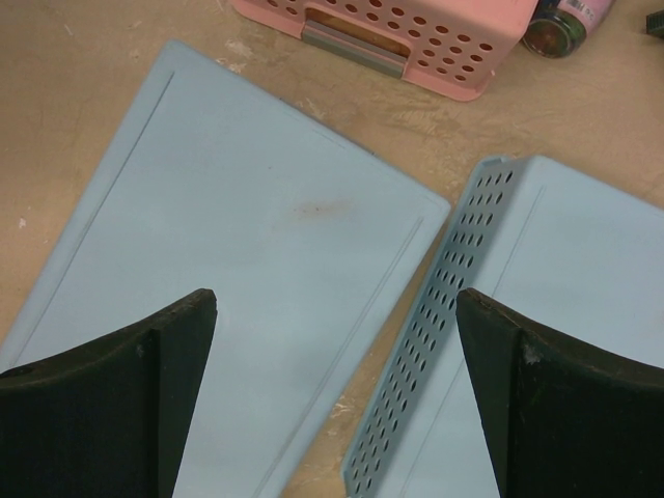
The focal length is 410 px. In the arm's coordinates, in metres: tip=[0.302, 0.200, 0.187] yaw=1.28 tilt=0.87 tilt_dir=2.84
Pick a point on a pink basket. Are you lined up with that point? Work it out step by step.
Pink basket: pixel (454, 42)
Spot straight below the gripper: (335, 278)
Error right in the image: about 0.077 m
Error up in the image: about 0.147 m
Image right, in the arm's axes = (cos(yaw), sin(yaw)) = (cos(1.28), sin(1.28)) = (0.287, 0.958)
Image up, in the arm's axes = (-sin(yaw), cos(yaw)) = (-0.958, 0.287)
Move = error right * image right + error up * image up = 0.077 * (0.287, 0.958) + 0.147 * (-0.958, 0.287) = (-0.119, 0.116) m
Goal = tip + move = (0.302, 0.200) + (-0.119, 0.116) = (0.183, 0.316) m
Distance to move = sqrt((-0.119)^2 + 0.116^2) = 0.166 m
Lined up (within 0.02 m)? 0.166 >= 0.02, so no
